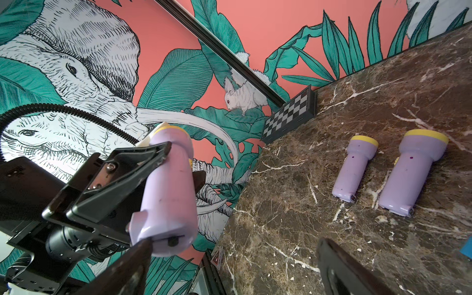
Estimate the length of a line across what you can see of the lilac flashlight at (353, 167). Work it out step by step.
Physical size ≈ 12.1 cm
Opposite edges: (341, 198), (367, 136)
Size in pixels = sqrt((367 - 341)^2 + (198 - 136)^2) = 67 px
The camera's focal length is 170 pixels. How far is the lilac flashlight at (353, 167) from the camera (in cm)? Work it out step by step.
Distance = focal length * physical size / size in pixels = 170 * 12.1 / 67 = 30.7 cm
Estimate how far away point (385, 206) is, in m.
0.250
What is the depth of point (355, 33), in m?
0.437
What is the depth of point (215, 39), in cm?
70.2
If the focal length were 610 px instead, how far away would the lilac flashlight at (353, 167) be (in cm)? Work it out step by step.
Distance = focal length * physical size / size in pixels = 610 * 12.1 / 67 = 110.2 cm
